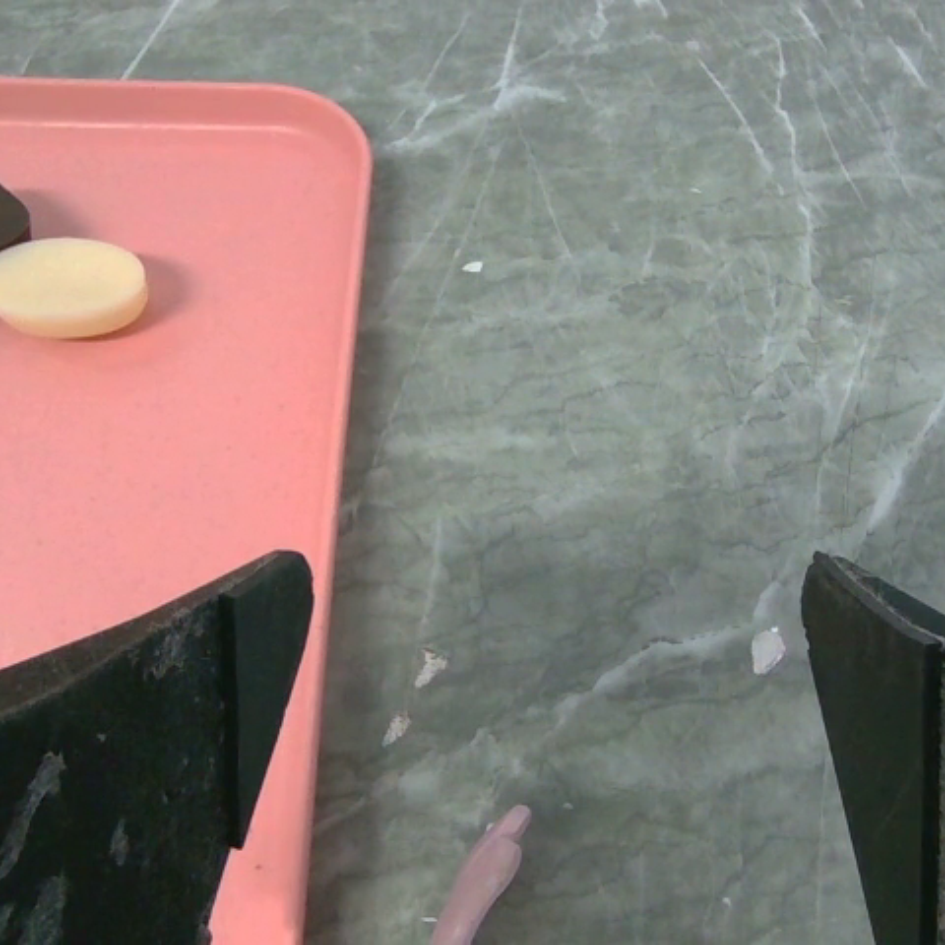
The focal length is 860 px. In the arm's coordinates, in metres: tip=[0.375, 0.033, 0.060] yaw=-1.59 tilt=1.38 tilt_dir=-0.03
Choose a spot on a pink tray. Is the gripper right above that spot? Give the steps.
Pink tray: pixel (2, 483)
Where the gripper would land: (554, 663)
Offset right in the image ≈ -0.134 m
Offset up in the image ≈ 0.038 m
Image right, in the arm's axes = (cos(yaw), sin(yaw)) = (cos(-1.59), sin(-1.59)) = (-0.019, -1.000)
Image up, in the arm's axes = (-sin(yaw), cos(yaw)) = (1.000, -0.019)
Move = offset right × image right + offset up × image up = -0.134 × (-0.019, -1.000) + 0.038 × (1.000, -0.019) = (0.041, 0.133) m
Target = tip + move = (0.375, 0.033) + (0.041, 0.133) = (0.416, 0.166) m
Length of the move = √(0.041² + 0.133²) = 0.139 m
Lined up (within 0.02 m)? 0.139 ≥ 0.02, so no
